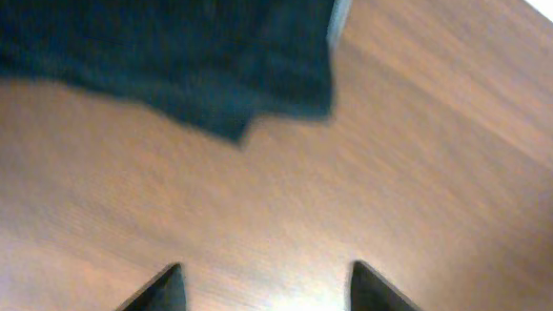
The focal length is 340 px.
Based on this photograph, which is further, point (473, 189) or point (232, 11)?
point (473, 189)

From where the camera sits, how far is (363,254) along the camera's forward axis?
13.37 inches

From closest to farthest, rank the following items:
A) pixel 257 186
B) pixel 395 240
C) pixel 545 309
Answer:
pixel 257 186 → pixel 395 240 → pixel 545 309

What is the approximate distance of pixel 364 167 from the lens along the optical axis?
1.103 feet

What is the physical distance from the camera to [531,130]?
385 millimetres

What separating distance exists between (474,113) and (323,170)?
18.1cm

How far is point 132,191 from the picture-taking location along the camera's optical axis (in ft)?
0.930

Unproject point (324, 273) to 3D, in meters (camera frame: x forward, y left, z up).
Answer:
(0.330, -0.046, -0.115)

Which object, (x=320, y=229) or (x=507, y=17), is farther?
(x=507, y=17)

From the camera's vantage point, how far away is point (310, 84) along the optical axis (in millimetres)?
303

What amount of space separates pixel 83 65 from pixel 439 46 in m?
0.332

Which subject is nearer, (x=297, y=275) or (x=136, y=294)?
(x=136, y=294)

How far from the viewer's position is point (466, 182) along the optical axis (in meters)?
0.367

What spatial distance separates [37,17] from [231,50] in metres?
0.145

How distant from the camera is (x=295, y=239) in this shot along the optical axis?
321 mm

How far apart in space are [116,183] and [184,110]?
0.271ft

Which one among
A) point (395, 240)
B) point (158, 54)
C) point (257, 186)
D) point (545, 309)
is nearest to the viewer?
point (158, 54)

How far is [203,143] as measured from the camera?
0.297 meters

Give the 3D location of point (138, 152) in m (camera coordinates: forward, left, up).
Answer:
(0.284, 0.116, 0.002)

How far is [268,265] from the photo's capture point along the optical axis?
31.5cm

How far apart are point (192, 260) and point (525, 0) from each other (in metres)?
0.440

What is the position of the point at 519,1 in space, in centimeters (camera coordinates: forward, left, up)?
(37.4, -26.4, 16.7)

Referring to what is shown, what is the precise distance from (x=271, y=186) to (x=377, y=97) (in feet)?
0.448
